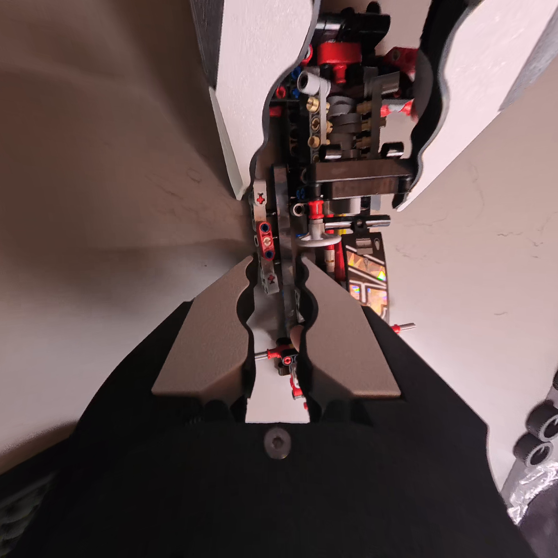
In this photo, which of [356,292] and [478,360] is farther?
[478,360]

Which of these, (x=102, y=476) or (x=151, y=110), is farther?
(x=151, y=110)

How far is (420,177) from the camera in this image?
0.376 ft

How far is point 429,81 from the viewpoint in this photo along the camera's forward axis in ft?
0.341

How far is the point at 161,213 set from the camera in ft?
0.467

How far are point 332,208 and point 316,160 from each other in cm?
2.5

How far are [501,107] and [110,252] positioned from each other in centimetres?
19.9

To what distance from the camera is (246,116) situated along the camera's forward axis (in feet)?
0.304

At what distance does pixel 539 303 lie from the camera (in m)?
0.235

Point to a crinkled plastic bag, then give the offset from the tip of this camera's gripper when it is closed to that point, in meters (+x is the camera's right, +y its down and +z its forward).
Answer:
(528,489), offset (0.342, 0.302, 0.168)

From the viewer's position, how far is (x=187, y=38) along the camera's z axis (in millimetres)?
122

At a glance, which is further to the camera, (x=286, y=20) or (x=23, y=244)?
(x=23, y=244)

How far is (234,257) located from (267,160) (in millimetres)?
65

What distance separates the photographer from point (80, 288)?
5.68 inches

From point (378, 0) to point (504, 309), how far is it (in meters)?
0.266

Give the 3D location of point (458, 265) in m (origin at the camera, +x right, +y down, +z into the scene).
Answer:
(0.154, -0.011, 0.201)

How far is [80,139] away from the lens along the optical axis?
124 mm

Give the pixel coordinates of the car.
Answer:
(359, 181)

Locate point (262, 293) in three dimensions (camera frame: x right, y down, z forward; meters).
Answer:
(-0.012, 0.011, 0.171)
